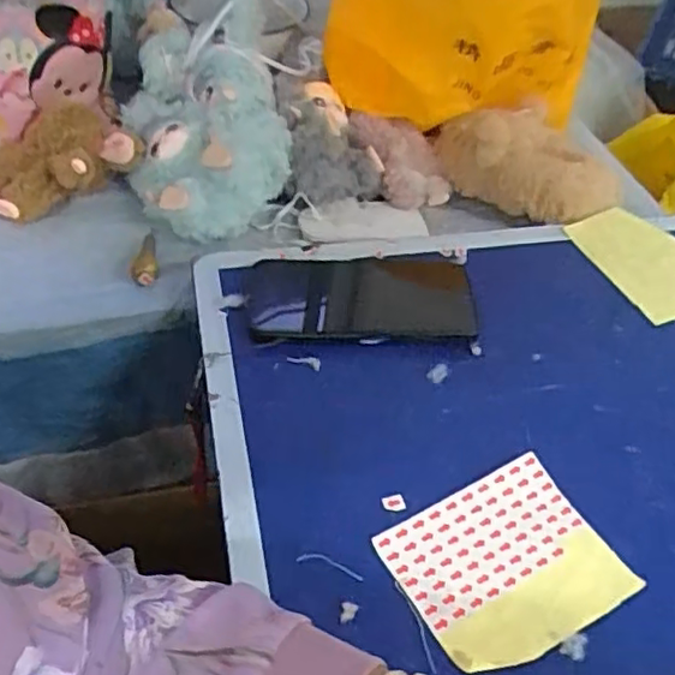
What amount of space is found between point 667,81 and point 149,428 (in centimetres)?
120.4

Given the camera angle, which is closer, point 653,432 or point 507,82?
point 653,432

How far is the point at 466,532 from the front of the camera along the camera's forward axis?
422mm

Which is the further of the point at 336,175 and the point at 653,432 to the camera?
the point at 336,175

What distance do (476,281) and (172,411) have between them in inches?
10.62

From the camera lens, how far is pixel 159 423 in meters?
0.624

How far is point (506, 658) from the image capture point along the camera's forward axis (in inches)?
14.57

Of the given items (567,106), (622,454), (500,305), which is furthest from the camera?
(567,106)

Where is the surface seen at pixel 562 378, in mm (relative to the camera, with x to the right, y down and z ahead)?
(159, 29, 512)

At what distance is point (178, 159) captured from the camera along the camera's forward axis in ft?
1.994

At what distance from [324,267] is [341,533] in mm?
218

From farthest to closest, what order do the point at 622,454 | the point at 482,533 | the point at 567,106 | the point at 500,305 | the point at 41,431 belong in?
the point at 567,106, the point at 41,431, the point at 500,305, the point at 622,454, the point at 482,533

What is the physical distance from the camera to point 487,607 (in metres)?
0.393

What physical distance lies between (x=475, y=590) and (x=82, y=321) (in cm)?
34.2

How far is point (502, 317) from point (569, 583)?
20.8cm

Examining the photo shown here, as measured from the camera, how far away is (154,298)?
556 millimetres

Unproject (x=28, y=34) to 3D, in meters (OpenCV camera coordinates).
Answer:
(-0.247, -0.242, 0.591)

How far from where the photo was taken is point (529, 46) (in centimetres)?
64.2

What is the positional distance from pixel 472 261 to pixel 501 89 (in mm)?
174

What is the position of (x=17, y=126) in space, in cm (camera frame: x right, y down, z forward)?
(-27.1, -17.8, 62.3)

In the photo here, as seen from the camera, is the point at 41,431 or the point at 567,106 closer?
the point at 41,431

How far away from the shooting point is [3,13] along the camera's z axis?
0.574 m

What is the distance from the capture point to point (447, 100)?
0.656 m
